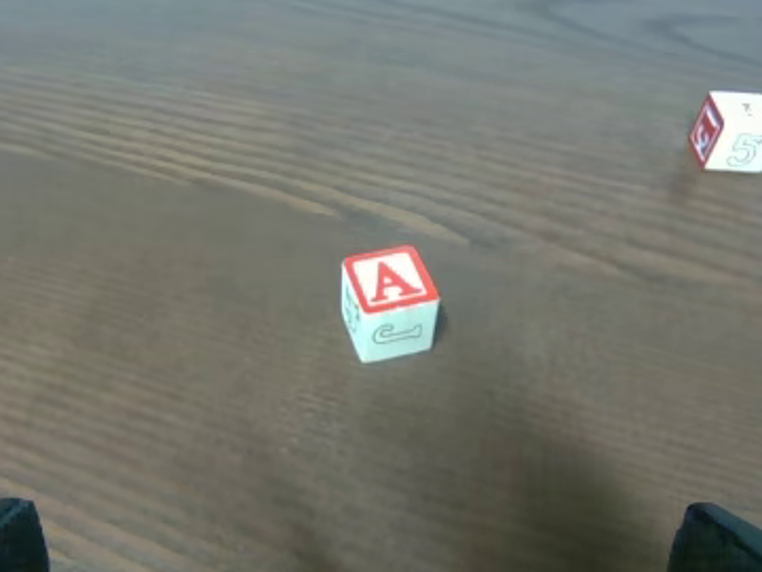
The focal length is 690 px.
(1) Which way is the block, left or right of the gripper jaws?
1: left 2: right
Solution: 2
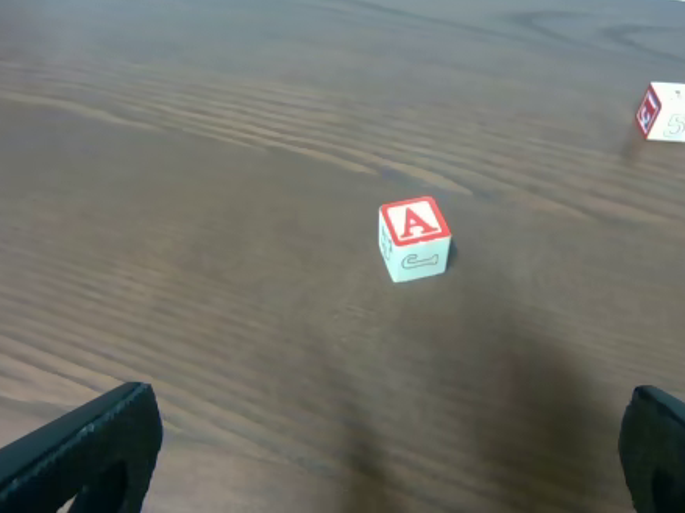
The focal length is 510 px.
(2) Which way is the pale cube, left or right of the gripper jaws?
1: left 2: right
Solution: 2
